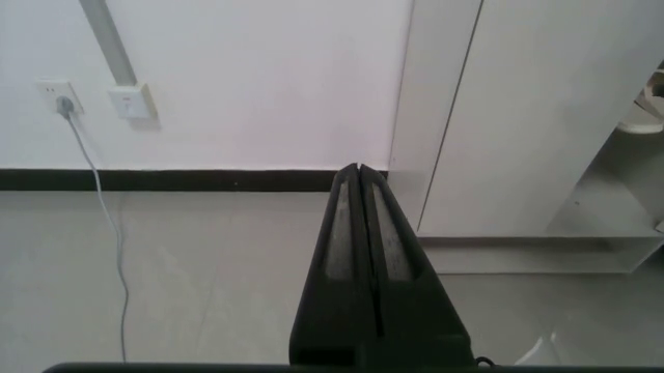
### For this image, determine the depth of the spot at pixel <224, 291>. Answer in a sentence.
From where the picture was taken, the spot at pixel <224, 291> is about 76.4 cm away.

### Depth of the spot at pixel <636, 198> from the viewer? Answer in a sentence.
From where the picture was taken, the spot at pixel <636, 198> is about 77.3 cm away.

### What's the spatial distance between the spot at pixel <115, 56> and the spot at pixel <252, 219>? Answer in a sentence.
The spot at pixel <115, 56> and the spot at pixel <252, 219> sit about 47.2 cm from each other.

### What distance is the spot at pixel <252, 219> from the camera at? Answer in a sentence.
The spot at pixel <252, 219> lies at roughly 89.4 cm from the camera.

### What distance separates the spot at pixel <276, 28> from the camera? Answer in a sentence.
Looking through the camera, the spot at pixel <276, 28> is about 69.0 cm away.

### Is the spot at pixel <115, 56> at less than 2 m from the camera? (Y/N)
Y.

